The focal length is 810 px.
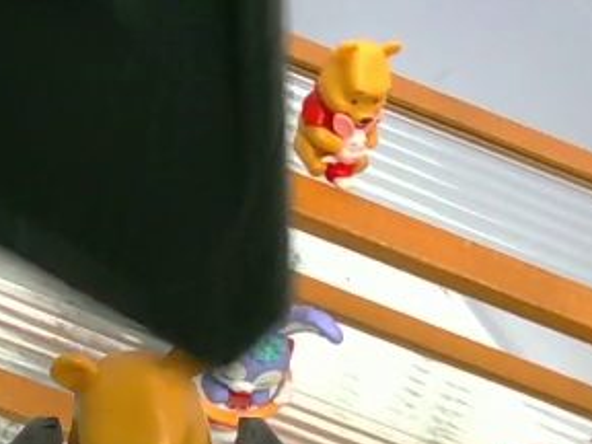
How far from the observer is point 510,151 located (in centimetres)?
35.8

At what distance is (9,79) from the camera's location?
0.060m

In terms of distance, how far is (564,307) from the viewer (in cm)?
29.6

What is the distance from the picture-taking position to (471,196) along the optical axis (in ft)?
1.124

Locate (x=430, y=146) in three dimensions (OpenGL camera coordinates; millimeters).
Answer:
(54, 29, -347)

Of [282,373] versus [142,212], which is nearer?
[142,212]

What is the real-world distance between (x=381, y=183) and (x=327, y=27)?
51.1cm

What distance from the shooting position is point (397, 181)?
328mm

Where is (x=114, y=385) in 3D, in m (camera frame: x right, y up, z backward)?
(-0.027, -0.024, -0.116)

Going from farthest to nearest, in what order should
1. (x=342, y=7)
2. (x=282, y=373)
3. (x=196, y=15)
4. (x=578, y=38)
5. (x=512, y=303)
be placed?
1. (x=342, y=7)
2. (x=578, y=38)
3. (x=282, y=373)
4. (x=512, y=303)
5. (x=196, y=15)

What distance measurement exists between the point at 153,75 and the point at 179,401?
0.223 ft

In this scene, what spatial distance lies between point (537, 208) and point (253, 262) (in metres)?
0.297

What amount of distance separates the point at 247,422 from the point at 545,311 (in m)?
0.181

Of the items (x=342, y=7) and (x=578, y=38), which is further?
(x=342, y=7)

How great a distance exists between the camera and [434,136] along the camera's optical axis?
352 mm

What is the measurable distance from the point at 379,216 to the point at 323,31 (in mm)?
544

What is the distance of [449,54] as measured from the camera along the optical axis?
27.60 inches

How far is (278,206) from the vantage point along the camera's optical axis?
0.070 metres

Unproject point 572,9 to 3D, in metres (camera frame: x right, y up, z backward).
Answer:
(0.189, 0.144, -0.613)

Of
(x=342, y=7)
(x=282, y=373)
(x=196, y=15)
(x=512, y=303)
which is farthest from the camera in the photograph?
(x=342, y=7)

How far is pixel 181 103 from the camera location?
0.063 metres
